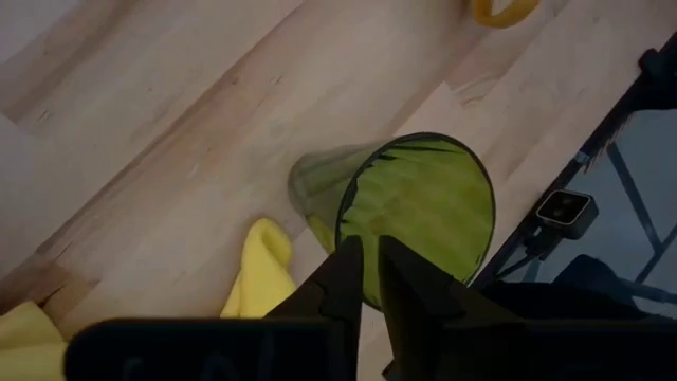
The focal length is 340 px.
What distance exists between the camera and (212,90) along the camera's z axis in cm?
26.8

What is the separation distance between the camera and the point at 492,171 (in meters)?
0.382

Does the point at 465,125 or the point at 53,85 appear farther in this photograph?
the point at 465,125

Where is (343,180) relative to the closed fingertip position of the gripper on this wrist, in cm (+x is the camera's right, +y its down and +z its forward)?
(-0.9, -2.6, 5.2)

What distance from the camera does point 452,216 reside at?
0.195 meters

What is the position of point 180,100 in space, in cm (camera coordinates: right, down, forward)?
(-12.3, -7.2, 26.1)

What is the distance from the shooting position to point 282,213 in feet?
0.996

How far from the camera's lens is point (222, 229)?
0.942 feet

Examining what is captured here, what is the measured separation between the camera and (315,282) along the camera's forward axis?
0.236 feet

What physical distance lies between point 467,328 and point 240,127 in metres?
0.261

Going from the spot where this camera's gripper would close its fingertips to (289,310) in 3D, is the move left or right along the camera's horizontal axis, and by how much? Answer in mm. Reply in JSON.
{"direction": "left", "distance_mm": 19}

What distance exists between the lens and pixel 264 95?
283 millimetres

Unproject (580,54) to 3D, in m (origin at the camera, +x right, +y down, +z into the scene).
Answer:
(0.284, -0.166, 0.403)

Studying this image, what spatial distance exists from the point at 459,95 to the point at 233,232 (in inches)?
10.18

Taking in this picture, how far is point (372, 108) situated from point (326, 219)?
0.599 feet

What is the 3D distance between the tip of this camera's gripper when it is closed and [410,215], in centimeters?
11.2

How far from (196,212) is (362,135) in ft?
0.523

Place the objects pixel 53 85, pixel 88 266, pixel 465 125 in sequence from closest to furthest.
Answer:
pixel 53 85 < pixel 88 266 < pixel 465 125

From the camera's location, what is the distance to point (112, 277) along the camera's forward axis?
26.3 centimetres

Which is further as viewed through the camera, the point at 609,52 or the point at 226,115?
the point at 609,52

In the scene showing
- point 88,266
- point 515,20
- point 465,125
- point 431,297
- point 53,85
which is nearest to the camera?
point 431,297

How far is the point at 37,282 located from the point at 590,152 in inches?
23.01

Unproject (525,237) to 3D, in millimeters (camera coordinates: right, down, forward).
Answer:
(217, 51, 402)

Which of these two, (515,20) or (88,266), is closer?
(88,266)

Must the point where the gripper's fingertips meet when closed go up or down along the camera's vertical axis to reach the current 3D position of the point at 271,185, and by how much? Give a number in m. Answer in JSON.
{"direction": "up", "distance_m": 0.026}

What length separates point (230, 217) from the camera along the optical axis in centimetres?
28.8

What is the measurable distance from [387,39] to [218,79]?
6.12 inches
